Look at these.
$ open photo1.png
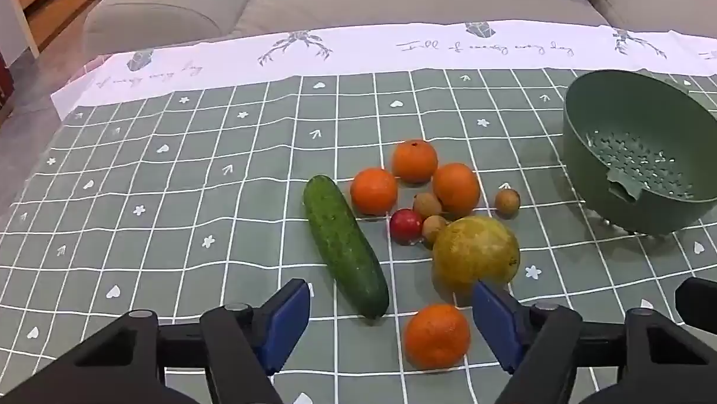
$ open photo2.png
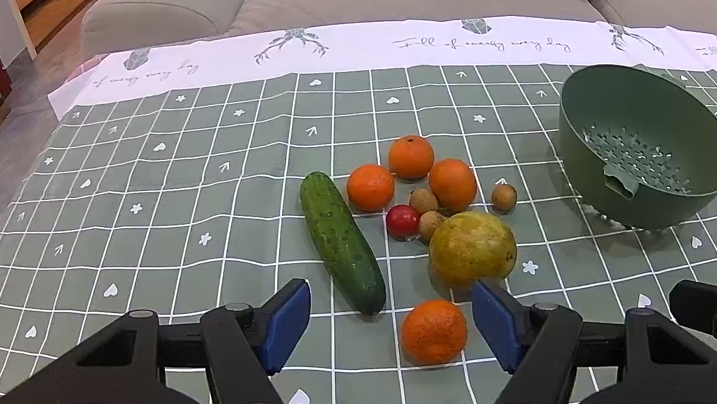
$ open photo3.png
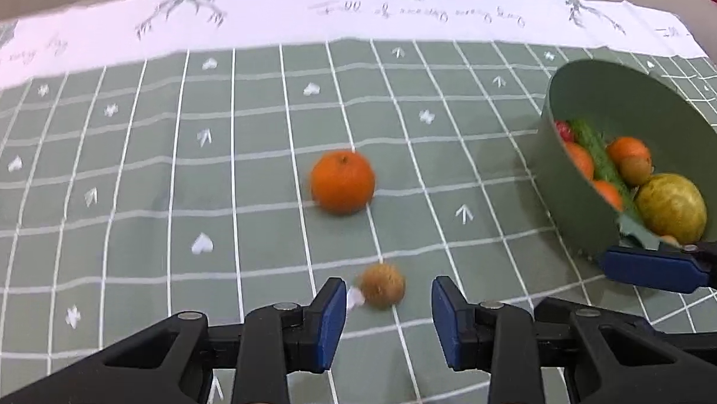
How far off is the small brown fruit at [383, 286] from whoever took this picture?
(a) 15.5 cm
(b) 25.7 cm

b

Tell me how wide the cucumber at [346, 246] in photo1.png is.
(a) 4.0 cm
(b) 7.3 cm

a

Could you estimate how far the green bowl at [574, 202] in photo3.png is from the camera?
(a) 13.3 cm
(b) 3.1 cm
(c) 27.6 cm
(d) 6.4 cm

c

